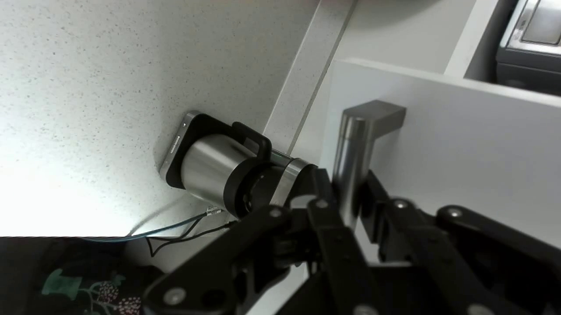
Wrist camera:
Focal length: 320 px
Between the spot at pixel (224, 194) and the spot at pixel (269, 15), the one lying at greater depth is the spot at pixel (269, 15).
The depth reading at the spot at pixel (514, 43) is 33 cm.
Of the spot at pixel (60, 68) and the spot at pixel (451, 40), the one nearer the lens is the spot at pixel (60, 68).
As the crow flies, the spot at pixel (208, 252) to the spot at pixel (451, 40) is 75 cm.
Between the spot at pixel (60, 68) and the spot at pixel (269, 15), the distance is 47 cm.
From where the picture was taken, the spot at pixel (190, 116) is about 69 cm away.
